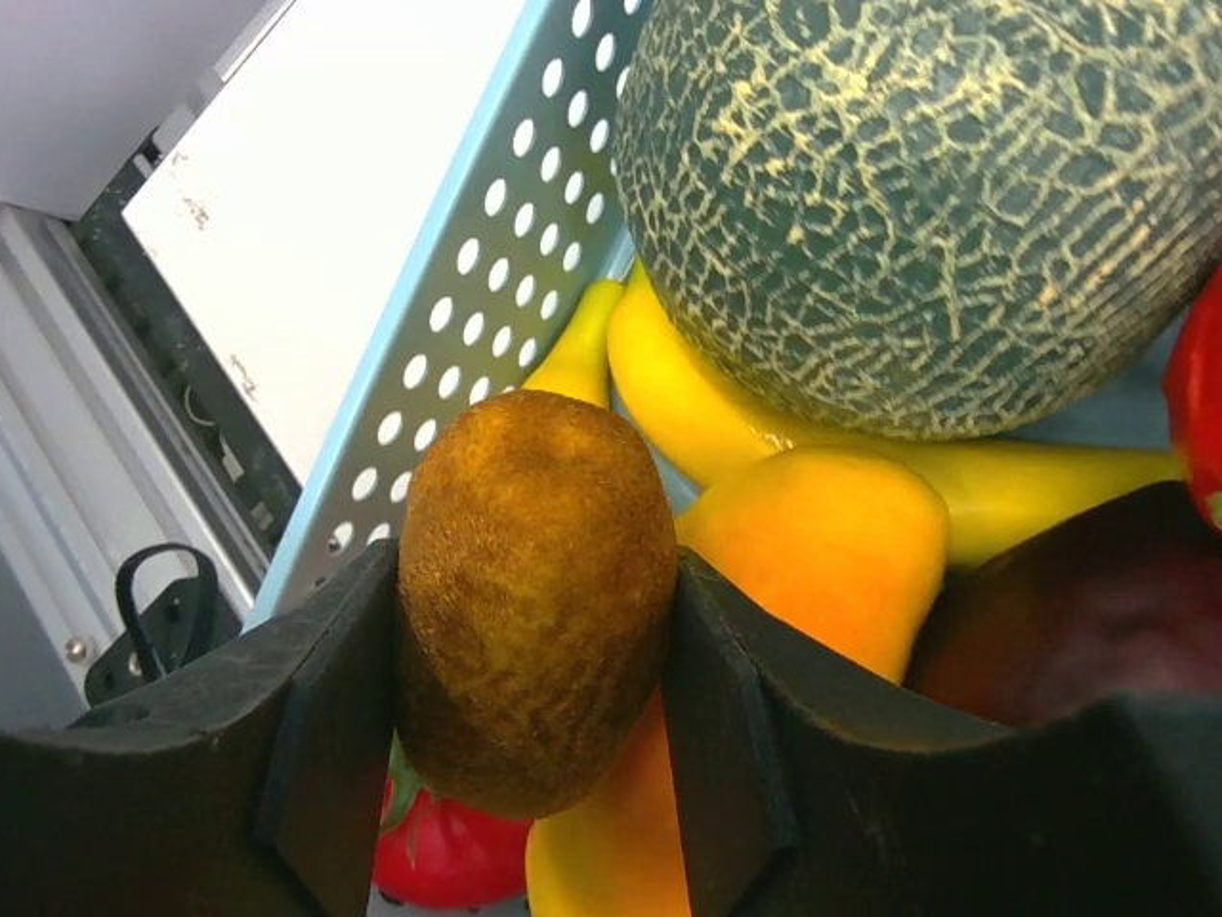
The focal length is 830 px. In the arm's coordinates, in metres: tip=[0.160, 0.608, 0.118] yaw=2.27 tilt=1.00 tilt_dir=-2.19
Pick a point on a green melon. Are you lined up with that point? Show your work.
Green melon: at (948, 182)
Where the gripper would land if lowered vertically: (528, 558)
Error right in the picture ≈ 0.069 m
Error up in the picture ≈ 0.053 m
Picture right, in the arm's axes = (cos(yaw), sin(yaw)) = (cos(2.27), sin(2.27)) = (-0.644, 0.765)
Picture up, in the arm's axes = (-sin(yaw), cos(yaw)) = (-0.765, -0.644)
Move = error right × picture right + error up × picture up = 0.069 × (-0.644, 0.765) + 0.053 × (-0.765, -0.644) = (-0.085, 0.019) m
New position = tip + move = (0.160, 0.608) + (-0.085, 0.019) = (0.075, 0.627) m
Length of the move = √((-0.085)² + 0.019²) = 0.087 m
Lined up (within 0.02 m)? 0.087 ≥ 0.02, so no
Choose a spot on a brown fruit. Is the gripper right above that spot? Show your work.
Brown fruit: at (537, 539)
Where the gripper would land if lowered vertically: (528, 558)
Error right in the picture ≈ 0.015 m
Error up in the picture ≈ 0.004 m
Picture right, in the arm's axes = (cos(yaw), sin(yaw)) = (cos(2.27), sin(2.27)) = (-0.644, 0.765)
Picture up, in the arm's axes = (-sin(yaw), cos(yaw)) = (-0.765, -0.644)
Move = error right × picture right + error up × picture up = 0.015 × (-0.644, 0.765) + 0.004 × (-0.765, -0.644) = (-0.013, 0.009) m
New position = tip + move = (0.160, 0.608) + (-0.013, 0.009) = (0.147, 0.617) m
Length of the move = √((-0.013)² + 0.009²) = 0.016 m
Lined up (within 0.02 m)? 0.016 < 0.02, so yes
